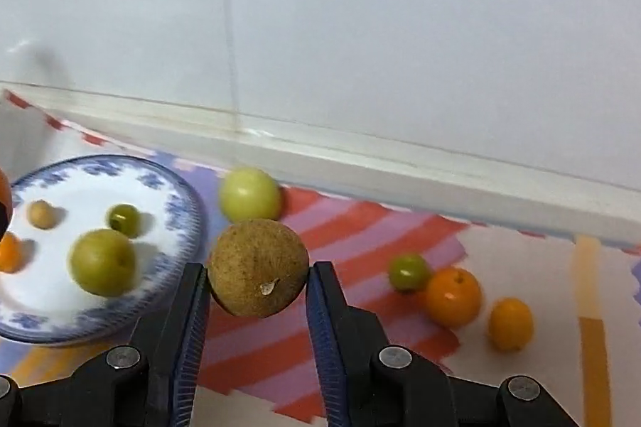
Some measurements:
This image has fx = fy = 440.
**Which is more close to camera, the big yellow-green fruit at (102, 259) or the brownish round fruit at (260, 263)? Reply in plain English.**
The brownish round fruit is closest.

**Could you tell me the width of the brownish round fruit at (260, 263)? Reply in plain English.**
It's about 2.7 centimetres across.

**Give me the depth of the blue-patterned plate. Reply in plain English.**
Looks like 28.2 centimetres.

